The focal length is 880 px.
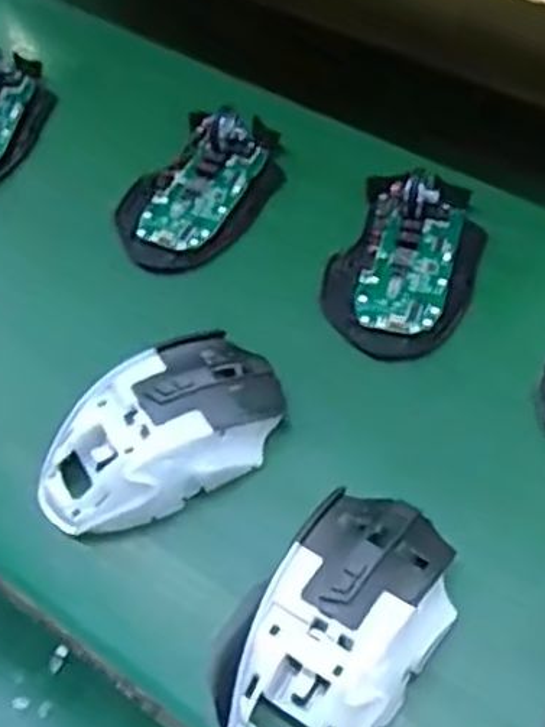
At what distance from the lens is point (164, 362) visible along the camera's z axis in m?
0.41

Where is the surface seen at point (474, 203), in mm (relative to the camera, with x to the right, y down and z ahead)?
(112, -88, 480)

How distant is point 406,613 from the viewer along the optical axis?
333 mm

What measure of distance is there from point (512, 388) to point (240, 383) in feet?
0.43

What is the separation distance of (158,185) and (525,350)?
0.23 m

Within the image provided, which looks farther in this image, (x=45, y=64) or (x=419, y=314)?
(x=45, y=64)

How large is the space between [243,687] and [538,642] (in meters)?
0.12

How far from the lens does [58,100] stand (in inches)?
22.61

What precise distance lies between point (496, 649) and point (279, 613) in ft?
0.30

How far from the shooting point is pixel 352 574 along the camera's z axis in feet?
1.10

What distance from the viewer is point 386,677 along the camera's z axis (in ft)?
1.07

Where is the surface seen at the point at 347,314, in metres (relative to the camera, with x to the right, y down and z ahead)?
(0.039, -0.025, 0.449)

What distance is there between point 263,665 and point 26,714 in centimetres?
9.8

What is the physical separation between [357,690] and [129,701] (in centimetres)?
9.4

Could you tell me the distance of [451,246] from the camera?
0.46 m

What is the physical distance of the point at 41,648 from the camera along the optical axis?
0.37 meters

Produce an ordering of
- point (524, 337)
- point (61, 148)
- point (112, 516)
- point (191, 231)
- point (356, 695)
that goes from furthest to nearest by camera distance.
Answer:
point (61, 148), point (191, 231), point (524, 337), point (112, 516), point (356, 695)

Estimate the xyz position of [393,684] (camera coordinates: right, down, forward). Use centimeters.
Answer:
(4.5, 12.0, 32.8)

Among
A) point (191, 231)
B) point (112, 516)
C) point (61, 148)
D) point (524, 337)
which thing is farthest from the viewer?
point (61, 148)

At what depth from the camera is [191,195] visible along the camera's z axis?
0.50 metres

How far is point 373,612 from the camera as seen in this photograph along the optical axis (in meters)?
0.33

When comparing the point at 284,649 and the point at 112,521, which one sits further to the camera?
the point at 112,521

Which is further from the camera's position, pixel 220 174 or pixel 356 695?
pixel 220 174
